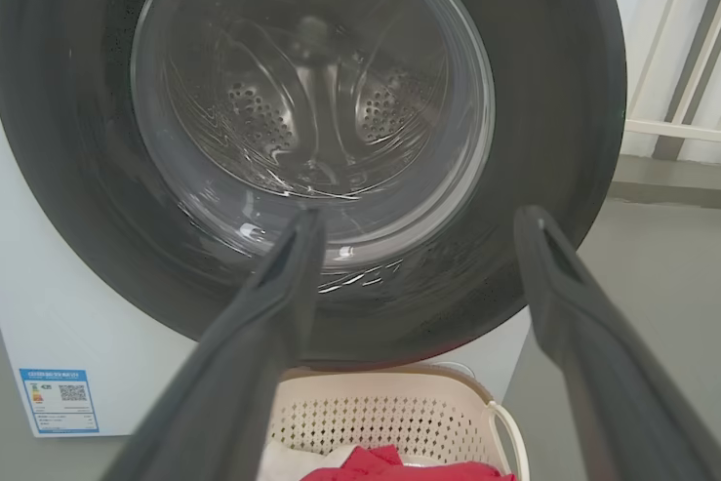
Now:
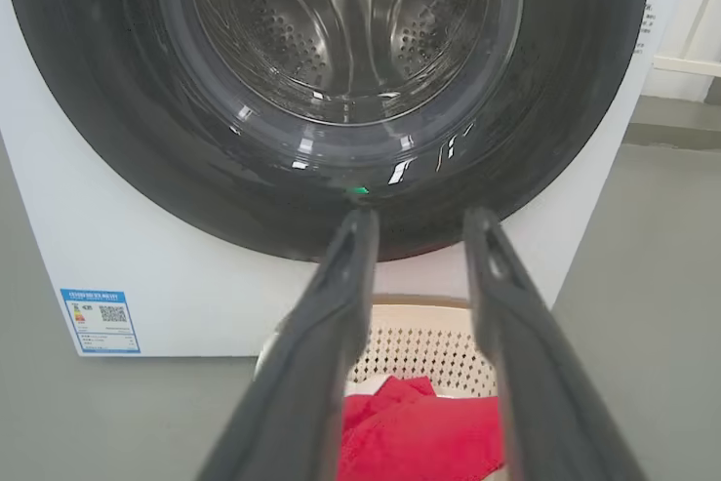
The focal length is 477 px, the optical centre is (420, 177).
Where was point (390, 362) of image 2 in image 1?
[357, 432]
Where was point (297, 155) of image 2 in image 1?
[259, 233]
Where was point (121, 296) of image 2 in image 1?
[82, 374]
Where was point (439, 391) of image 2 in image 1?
[406, 460]
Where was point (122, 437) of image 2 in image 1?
out of view
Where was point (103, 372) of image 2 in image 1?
[59, 454]
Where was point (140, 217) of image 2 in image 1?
[105, 293]
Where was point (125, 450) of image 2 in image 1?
out of view
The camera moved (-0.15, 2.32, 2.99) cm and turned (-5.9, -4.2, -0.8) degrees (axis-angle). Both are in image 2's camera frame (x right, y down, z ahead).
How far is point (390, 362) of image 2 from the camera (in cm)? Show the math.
Same point in image 1: (357, 432)
Lens distortion: small
With the camera's turn undone = (357, 432) rotated by (5.9, 4.2, 0.8) degrees = (391, 370)
Shift in y = 370 − 362 = 8 px, too small to triangulate
Depth by eye ≈ 58.6 cm
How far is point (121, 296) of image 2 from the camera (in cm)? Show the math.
Same point in image 1: (82, 374)
Lens distortion: too large to triangulate
Depth by eye ≈ 52.6 cm
